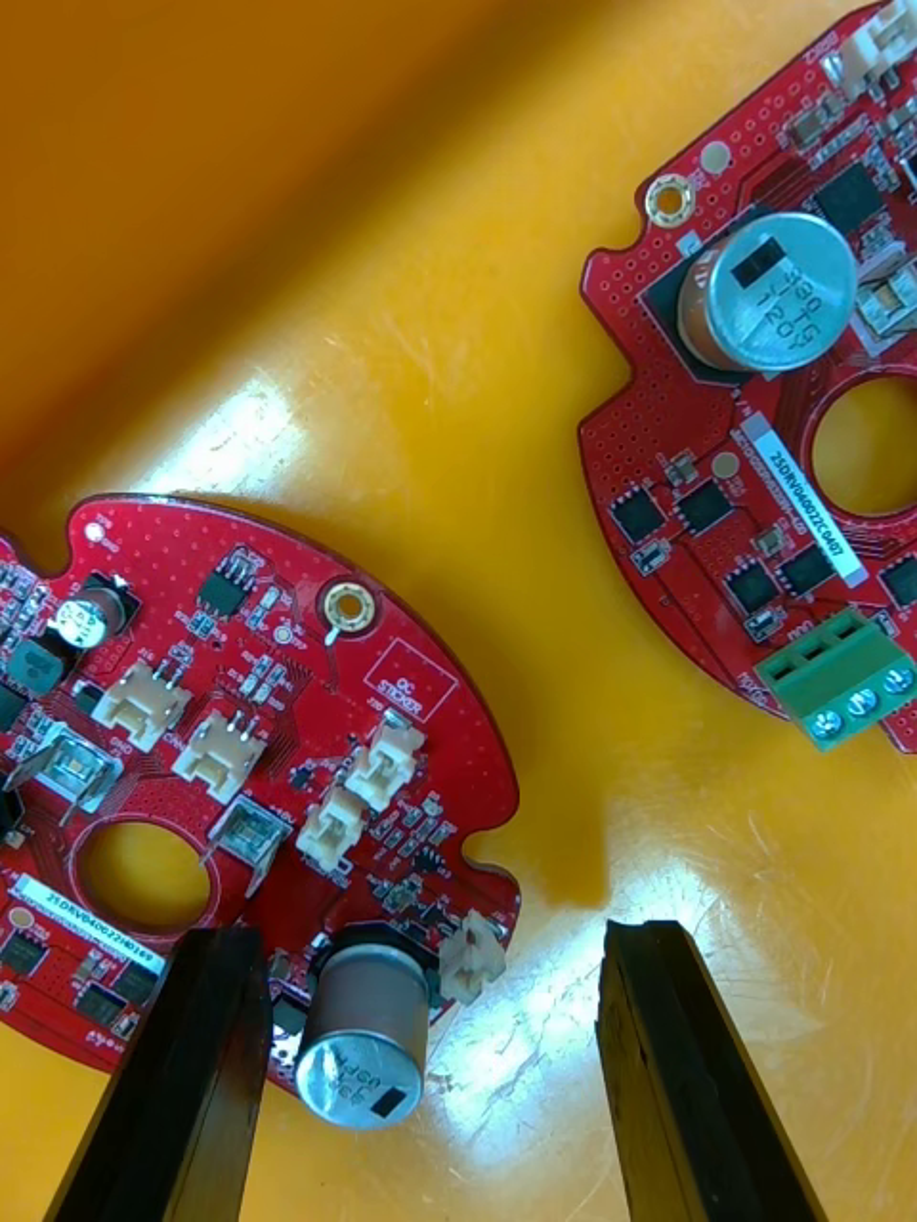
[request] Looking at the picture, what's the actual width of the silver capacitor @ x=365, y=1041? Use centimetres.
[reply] 1.5 centimetres
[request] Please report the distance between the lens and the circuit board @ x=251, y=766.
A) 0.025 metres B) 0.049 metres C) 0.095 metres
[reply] C) 0.095 metres
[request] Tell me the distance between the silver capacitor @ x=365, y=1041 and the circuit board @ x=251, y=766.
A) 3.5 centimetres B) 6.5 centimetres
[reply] A) 3.5 centimetres
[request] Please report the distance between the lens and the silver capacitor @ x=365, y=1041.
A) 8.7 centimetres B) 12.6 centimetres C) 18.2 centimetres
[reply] A) 8.7 centimetres
